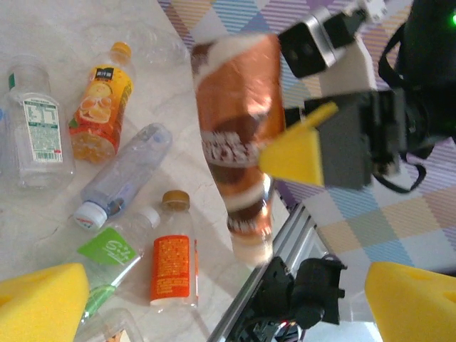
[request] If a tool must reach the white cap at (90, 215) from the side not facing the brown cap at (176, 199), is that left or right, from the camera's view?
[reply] left
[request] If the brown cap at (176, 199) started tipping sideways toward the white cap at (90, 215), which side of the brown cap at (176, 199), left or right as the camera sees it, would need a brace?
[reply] left
